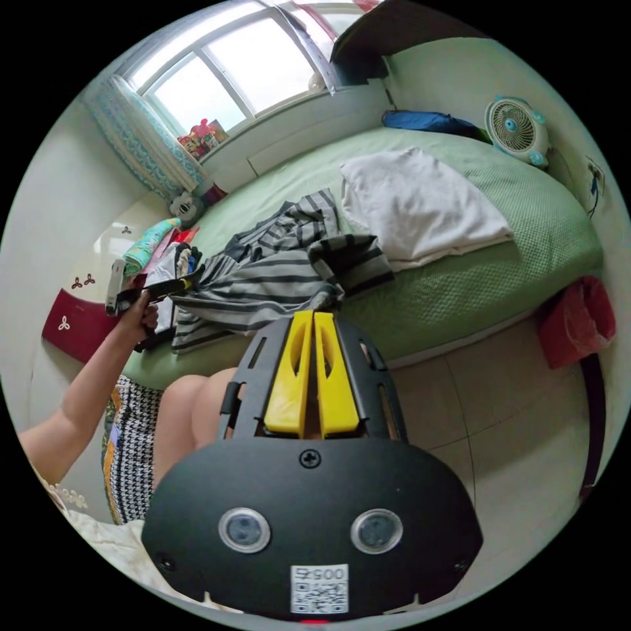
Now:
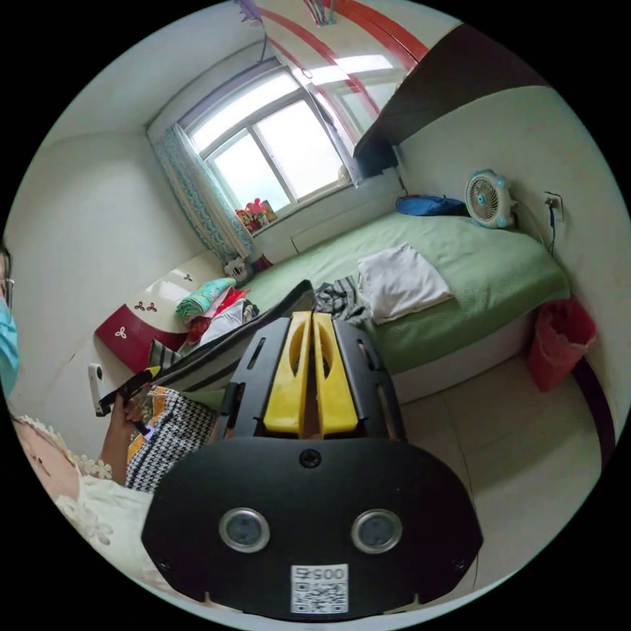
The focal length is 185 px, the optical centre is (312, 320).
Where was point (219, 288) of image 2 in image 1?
[159, 234]
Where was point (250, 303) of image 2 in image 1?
[187, 248]
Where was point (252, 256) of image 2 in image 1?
[200, 187]
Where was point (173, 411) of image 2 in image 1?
[130, 405]
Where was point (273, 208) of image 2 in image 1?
[224, 128]
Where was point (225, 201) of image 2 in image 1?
[165, 130]
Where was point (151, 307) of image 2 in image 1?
[88, 279]
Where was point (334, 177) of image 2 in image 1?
[303, 88]
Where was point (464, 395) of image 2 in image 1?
[472, 360]
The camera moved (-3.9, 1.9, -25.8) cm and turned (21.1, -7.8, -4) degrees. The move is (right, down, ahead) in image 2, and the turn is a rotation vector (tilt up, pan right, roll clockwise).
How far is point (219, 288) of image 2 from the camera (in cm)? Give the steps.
In image 1: (159, 234)
Lens distortion: too large to triangulate
Depth ≈ 135.9 cm
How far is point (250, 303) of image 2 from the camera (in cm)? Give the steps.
In image 1: (187, 248)
Lens distortion: too large to triangulate
Depth ≈ 97.9 cm
